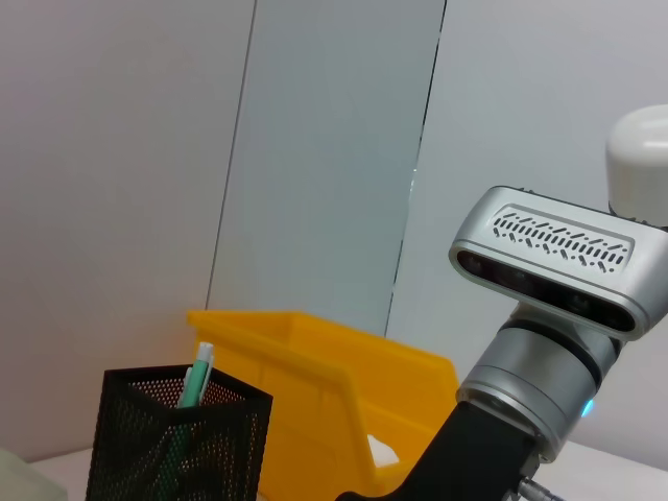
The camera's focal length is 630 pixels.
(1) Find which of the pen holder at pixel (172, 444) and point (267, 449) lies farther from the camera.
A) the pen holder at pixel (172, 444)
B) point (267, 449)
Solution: B
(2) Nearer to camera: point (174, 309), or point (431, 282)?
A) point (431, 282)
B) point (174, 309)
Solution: B
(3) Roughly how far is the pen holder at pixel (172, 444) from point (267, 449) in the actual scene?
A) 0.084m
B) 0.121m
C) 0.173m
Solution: C
